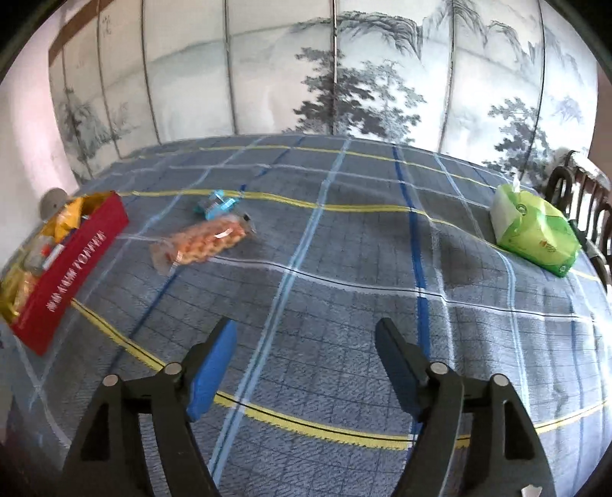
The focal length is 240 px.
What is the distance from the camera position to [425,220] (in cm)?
21.6

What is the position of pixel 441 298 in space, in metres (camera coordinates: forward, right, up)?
(0.166, 0.111, -0.031)

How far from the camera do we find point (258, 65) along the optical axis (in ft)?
2.449

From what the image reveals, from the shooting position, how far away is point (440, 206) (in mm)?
274

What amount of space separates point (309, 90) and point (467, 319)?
3.249 ft

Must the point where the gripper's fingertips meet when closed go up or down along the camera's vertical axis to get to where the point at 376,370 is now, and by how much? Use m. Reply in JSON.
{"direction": "down", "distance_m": 0.033}

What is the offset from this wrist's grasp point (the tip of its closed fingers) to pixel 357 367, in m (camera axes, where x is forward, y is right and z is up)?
(0.004, 0.031, -0.031)

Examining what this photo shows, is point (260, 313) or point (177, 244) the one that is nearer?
point (260, 313)

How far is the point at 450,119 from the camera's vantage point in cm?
74.5

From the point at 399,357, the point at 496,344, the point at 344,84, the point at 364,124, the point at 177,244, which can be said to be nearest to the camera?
the point at 399,357

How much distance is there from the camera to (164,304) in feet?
0.551

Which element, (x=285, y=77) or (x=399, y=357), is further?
(x=285, y=77)

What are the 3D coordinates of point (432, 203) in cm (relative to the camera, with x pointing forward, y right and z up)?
(27.8, 17.2, 7.5)

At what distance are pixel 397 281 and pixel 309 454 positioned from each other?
14.4 centimetres

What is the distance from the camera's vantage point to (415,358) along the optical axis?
0.072 meters

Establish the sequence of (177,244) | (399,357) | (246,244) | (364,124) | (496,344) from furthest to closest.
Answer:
(364,124) > (246,244) > (177,244) > (496,344) > (399,357)

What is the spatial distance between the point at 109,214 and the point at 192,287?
0.184m

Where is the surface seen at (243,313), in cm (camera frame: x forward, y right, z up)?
(16.5, -4.5, -3.9)

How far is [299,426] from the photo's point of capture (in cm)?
10.8

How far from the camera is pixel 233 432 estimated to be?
0.103 m

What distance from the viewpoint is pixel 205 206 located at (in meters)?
0.245

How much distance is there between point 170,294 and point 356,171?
1.019 ft

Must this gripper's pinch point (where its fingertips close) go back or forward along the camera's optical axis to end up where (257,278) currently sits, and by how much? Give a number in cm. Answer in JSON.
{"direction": "forward", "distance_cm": 6.0}

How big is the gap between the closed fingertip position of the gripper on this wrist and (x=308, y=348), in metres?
0.026

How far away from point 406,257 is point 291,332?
0.404ft

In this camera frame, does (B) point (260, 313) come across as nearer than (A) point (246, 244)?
Yes

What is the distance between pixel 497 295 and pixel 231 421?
0.762ft
